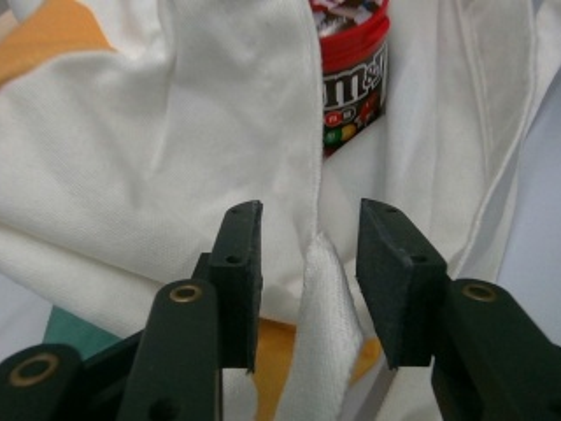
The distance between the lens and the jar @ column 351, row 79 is 169 millimeters.
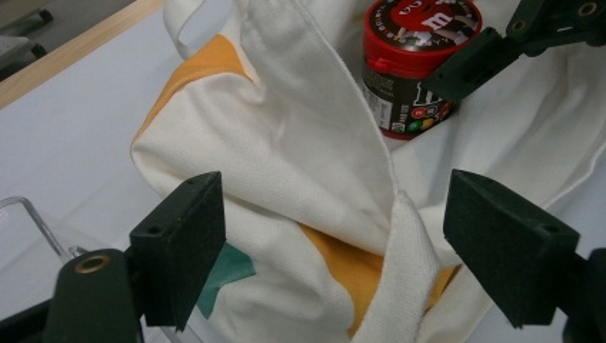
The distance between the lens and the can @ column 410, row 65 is 165 millimeters.
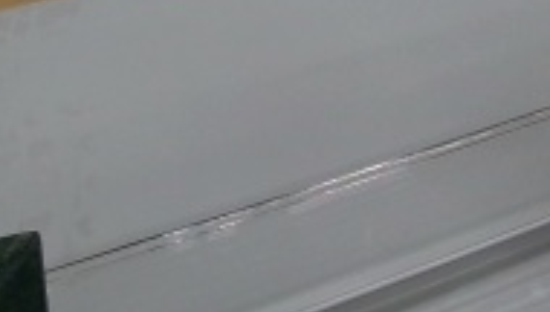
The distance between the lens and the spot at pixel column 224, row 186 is 274 millimeters.
